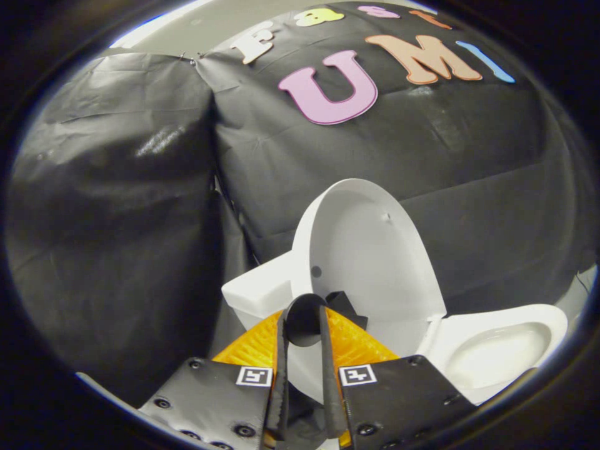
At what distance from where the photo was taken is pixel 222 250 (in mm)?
608

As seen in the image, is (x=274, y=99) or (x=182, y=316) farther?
(x=274, y=99)

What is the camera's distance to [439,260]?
1.650ft

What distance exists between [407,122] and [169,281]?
77.2 centimetres

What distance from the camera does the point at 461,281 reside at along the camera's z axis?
1.551 feet

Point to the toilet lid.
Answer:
(367,250)

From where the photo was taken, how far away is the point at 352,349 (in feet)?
0.276

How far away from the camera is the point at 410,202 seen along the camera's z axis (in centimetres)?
51.3

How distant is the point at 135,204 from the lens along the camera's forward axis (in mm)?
358

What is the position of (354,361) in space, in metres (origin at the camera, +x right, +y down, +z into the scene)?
(0.025, 0.074, 0.074)

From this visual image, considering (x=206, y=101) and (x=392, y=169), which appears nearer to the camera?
(x=392, y=169)

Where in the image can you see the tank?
(257,291)

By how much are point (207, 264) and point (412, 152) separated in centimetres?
67.0

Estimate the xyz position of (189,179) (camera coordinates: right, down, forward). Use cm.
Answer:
(-33.1, -15.7, 53.4)

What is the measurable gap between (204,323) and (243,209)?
1.590ft

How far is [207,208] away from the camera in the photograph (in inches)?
23.30

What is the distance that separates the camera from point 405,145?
1.563 ft

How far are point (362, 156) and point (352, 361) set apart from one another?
1.886ft

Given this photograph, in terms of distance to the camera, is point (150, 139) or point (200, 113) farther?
point (200, 113)
